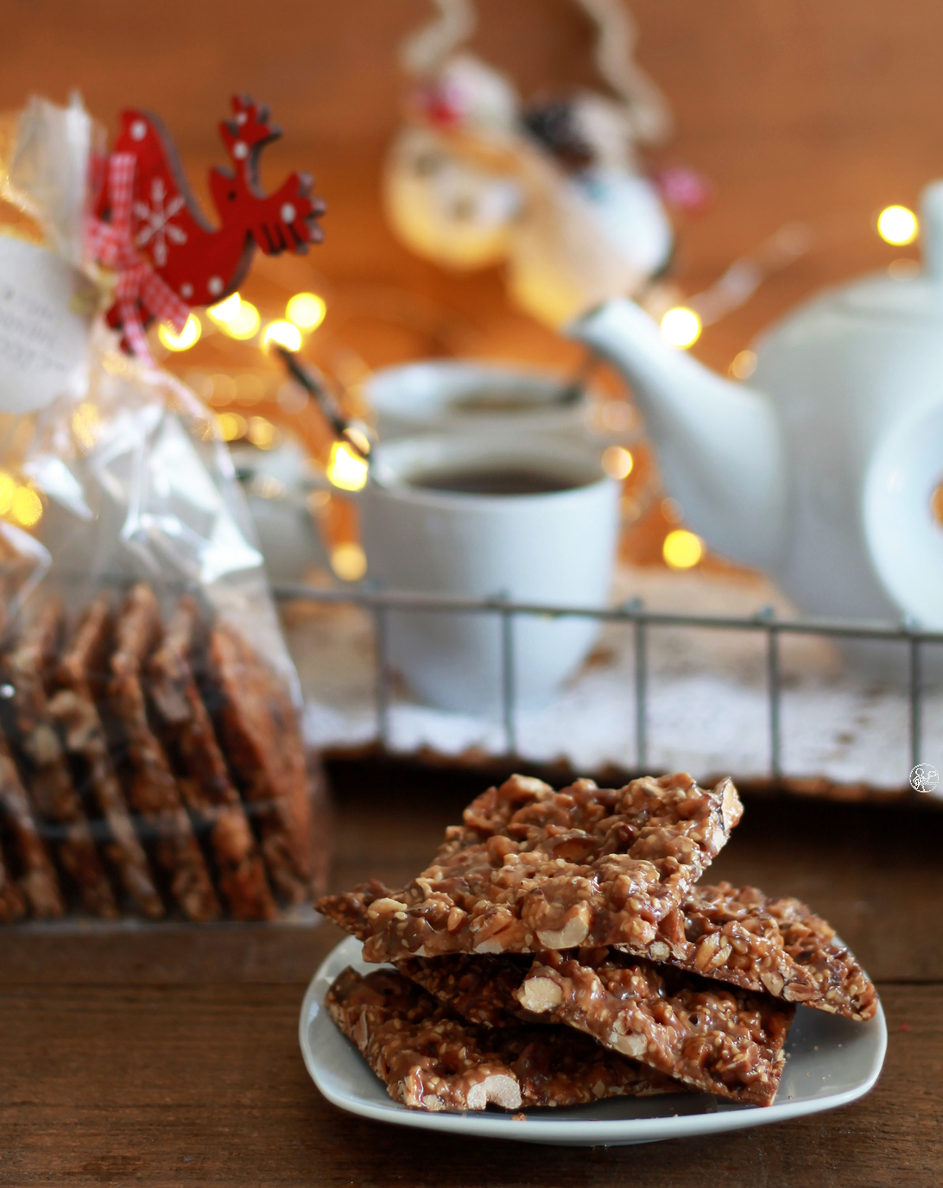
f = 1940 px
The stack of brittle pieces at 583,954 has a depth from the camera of 17.7 in.
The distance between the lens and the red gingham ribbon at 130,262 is 21.6 in.
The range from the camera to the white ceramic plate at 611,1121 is 17.3 in.
